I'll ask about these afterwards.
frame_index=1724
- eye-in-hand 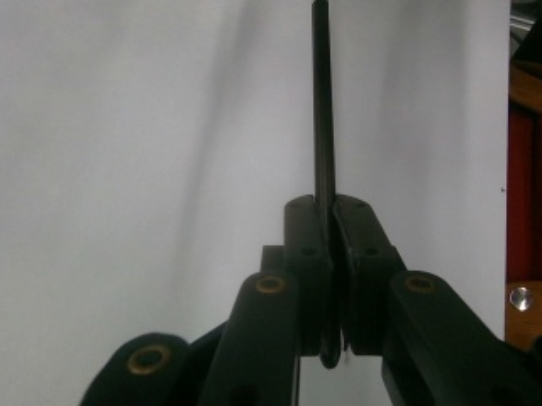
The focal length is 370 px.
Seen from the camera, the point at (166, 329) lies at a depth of 151 mm.
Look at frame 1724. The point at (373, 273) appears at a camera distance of 76 mm.
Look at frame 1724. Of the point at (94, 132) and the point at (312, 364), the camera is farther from the point at (94, 132).
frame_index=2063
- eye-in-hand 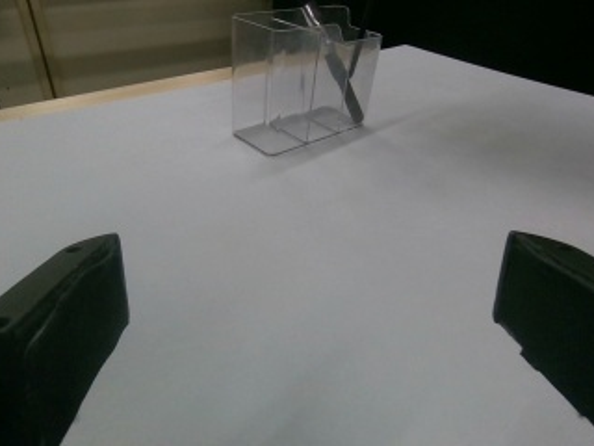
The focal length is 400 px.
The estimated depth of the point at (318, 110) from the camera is 348 mm.
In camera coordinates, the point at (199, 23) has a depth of 1530 mm.
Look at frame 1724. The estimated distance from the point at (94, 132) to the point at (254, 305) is 145 mm.
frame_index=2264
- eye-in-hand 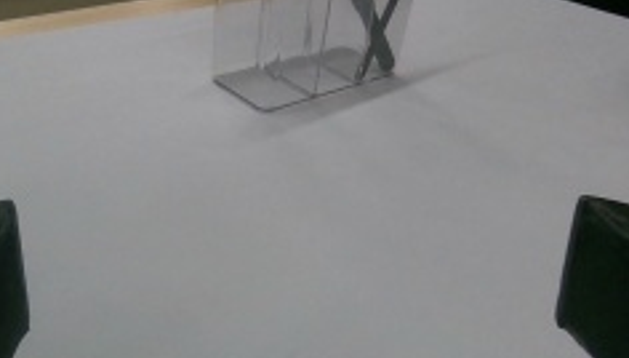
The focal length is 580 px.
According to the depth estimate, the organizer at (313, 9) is 336 mm from the camera.
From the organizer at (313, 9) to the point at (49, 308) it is 220 mm.
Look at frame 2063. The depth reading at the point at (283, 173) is 320 mm.
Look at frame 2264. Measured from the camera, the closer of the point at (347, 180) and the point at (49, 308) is the point at (49, 308).
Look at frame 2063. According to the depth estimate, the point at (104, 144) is 330 mm from the camera.
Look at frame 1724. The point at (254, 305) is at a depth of 66 mm.
